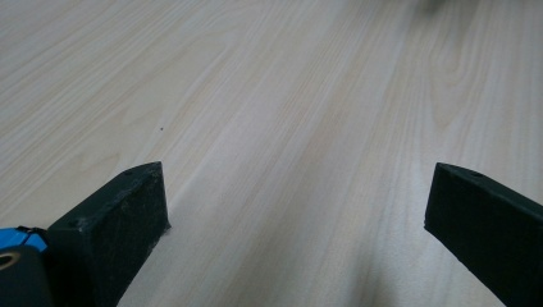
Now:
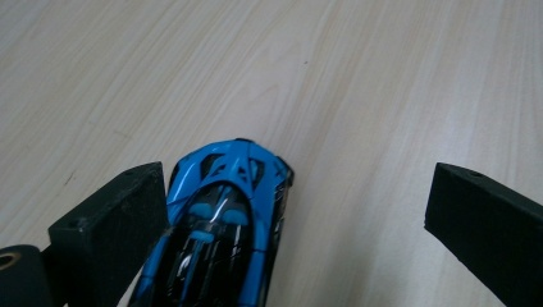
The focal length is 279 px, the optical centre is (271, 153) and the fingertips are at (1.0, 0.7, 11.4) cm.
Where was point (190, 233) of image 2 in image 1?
out of view
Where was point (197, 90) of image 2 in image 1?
[25, 152]
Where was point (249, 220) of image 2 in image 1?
out of view
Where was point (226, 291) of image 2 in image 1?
out of view
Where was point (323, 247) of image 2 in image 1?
out of view
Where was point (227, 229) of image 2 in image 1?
out of view
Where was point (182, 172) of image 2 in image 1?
out of view
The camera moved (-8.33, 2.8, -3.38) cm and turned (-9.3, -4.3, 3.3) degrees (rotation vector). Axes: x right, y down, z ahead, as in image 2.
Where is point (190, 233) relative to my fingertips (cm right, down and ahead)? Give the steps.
In image 1: out of view, so can't triangulate
Depth by eye ~ 13.5 cm
Right of the camera = (x - centre x) * depth / focal length = (190 - 271) * 13.5 / 279 = -3.9 cm
Down from the camera = (y - centre y) * depth / focal length = (233 - 153) * 13.5 / 279 = 3.9 cm
From the fingertips = (right, down, depth) - fingertips = (-3.9, 3.9, 13.5) - (1.0, 0.7, 11.4) = (-4.9, 3.2, 2.1) cm
Between the fingers? no
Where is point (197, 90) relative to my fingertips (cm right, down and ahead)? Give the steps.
In image 1: (25, 152)
Lens distortion: small
With the camera's turn undone = (25, 152) rotated by (9.3, 4.3, -3.3) degrees = (57, 121)
Shift in x = 57 - 197 = -140 px
Pixels from centre = 57 - 271 = -214 px
Depth = (focal length * move right - pixels from centre * move ahead) / shift = (279 * (-8.33) - (-214) * (-3.38)) / (-140) = (-2324.07 - 723.32) / (-140) = -3047.39 / (-140) = 21.8 cm
Right of the camera = (x - centre x) * depth / focal length = (197 - 271) * 21.8 / 279 = -5.8 cm
Down from the camera = (y - centre y) * depth / focal length = (90 - 153) * 21.8 / 279 = -4.9 cm
From the fingertips = (right, down, depth) - fingertips = (-5.8, -4.9, 21.8) - (1.0, 0.7, 11.4) = (-6.8, -5.6, 10.4) cm
Between the fingers? no
